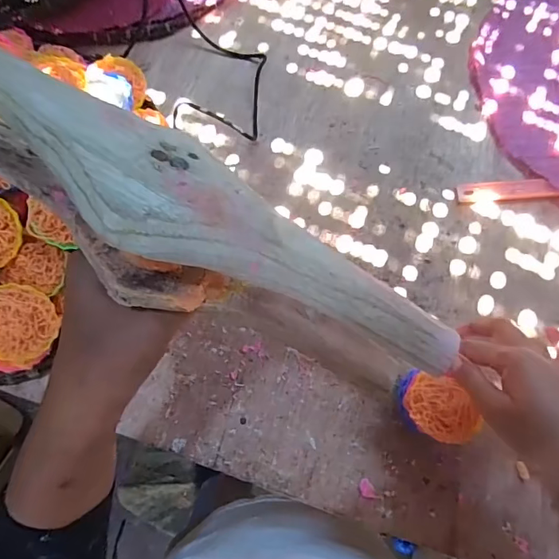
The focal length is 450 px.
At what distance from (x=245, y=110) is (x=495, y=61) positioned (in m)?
0.29

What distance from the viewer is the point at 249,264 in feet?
0.59

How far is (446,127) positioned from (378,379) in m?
0.37

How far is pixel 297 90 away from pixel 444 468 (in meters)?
0.41

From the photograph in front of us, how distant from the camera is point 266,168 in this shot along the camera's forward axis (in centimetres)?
47.2

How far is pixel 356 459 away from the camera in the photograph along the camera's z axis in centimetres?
40.3

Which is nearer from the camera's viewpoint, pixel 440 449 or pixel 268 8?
pixel 440 449

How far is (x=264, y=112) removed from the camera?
0.49m

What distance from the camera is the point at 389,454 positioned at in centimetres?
40.5

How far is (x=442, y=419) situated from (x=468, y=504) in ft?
0.36

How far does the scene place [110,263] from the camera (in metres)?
0.20

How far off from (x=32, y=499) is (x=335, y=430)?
254 mm

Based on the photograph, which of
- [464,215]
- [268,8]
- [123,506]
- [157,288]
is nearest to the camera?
[157,288]

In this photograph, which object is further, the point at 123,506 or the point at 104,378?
the point at 123,506

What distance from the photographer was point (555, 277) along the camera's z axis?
0.47 meters

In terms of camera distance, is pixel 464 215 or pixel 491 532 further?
pixel 464 215

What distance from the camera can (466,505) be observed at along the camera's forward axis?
0.40m

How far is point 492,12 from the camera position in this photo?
540mm

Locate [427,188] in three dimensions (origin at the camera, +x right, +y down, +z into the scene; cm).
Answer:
(15.5, -9.5, 48.0)

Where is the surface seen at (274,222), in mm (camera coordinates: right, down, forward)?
(-2, -24, 187)

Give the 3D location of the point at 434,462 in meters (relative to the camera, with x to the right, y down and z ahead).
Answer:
(0.140, 0.166, 0.405)

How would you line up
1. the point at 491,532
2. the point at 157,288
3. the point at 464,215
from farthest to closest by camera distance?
the point at 464,215 → the point at 491,532 → the point at 157,288

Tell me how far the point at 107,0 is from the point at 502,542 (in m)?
0.66
